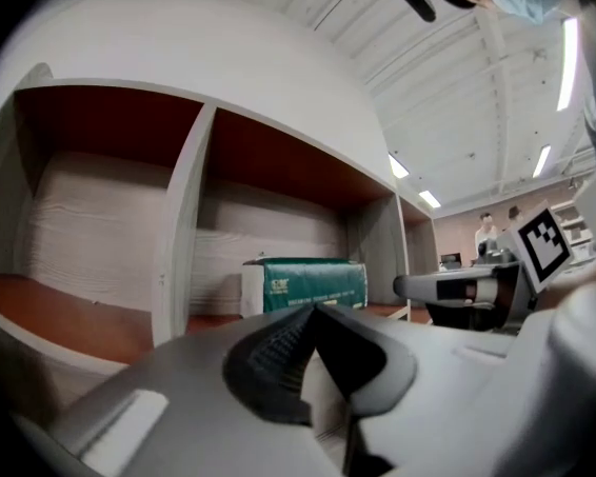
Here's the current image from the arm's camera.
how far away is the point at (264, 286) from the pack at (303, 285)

4.3 cm

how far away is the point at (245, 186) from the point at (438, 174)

369.5 cm

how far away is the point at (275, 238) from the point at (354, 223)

18.2 cm

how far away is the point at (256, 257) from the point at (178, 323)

15.2 cm

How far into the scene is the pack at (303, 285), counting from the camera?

16.3 cm

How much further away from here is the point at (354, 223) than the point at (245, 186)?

8.7 cm

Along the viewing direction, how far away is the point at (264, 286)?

14.1 cm

